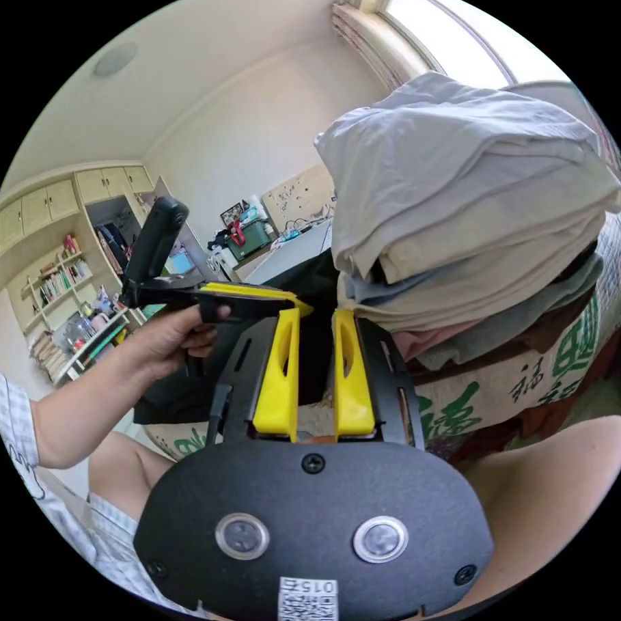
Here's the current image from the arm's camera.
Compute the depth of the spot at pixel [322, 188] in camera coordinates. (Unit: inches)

94.7 in

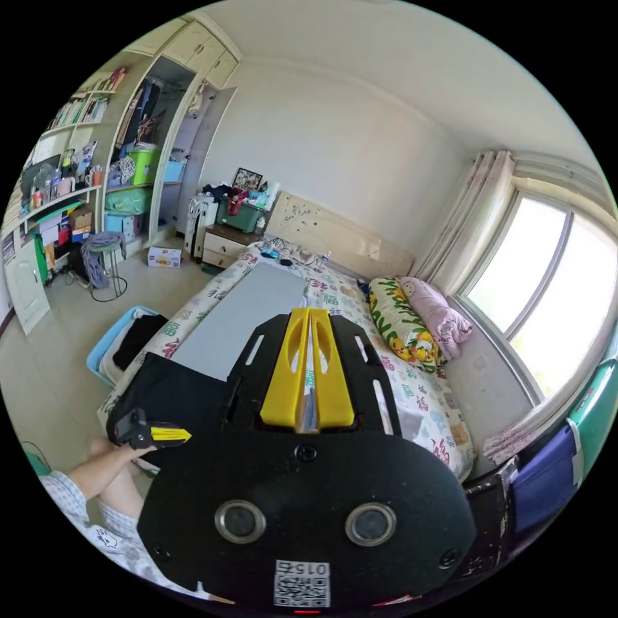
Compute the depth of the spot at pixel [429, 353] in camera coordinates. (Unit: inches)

55.1 in

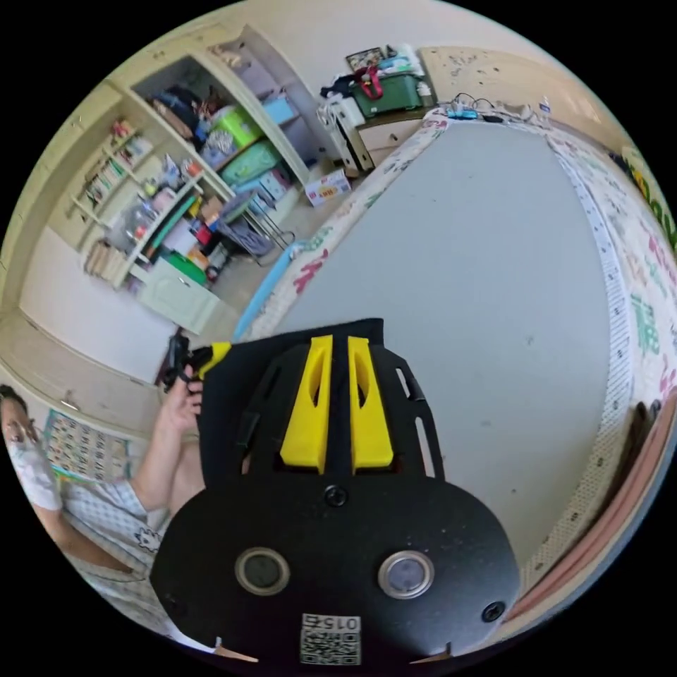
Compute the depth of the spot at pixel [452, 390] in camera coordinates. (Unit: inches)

8.6 in

